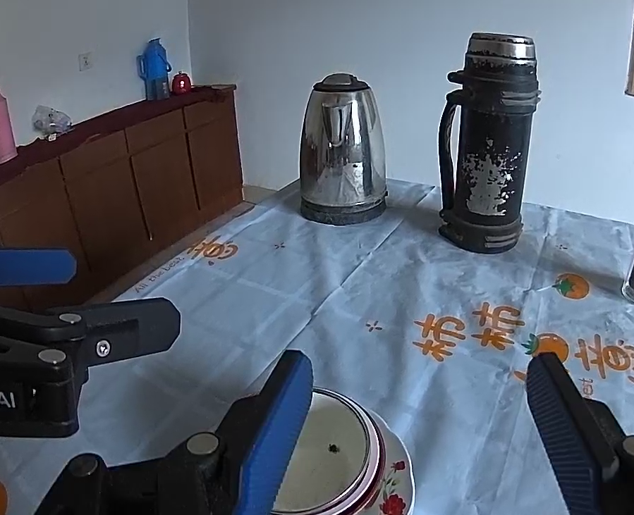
1. am i right that point (x=486, y=327) is further from camera than point (x=127, y=257)
True or false?
False.
2. Estimate how far from the lens point (x=273, y=122) is. (in inches) Tell me briefly.
98.9 inches.
3. Find the depth of point (x=246, y=375). (in inches) Tell me briefly.
Estimated at 18.4 inches.
4. How far from point (x=127, y=257) is point (x=625, y=461)? (in inches) Tell me briefly.
About 95.3 inches, straight-line.
5. Need depth of point (x=462, y=313) from the camera. (in inches) Tell me briefly.
The camera is 20.5 inches from point (x=462, y=313).
6. What's the spatial distance between point (x=246, y=375) and point (x=462, y=313)? (in inches) Tell me briefly.
Around 10.8 inches, point to point.
7. How much distance separates the camera from point (x=83, y=89)? (in inches) Tell me briefly.
Its depth is about 83.5 inches.
8. What's the length of the vector from point (x=83, y=89) to point (x=273, y=122)? (in inches) Tell me briefly.
Around 47.3 inches, point to point.
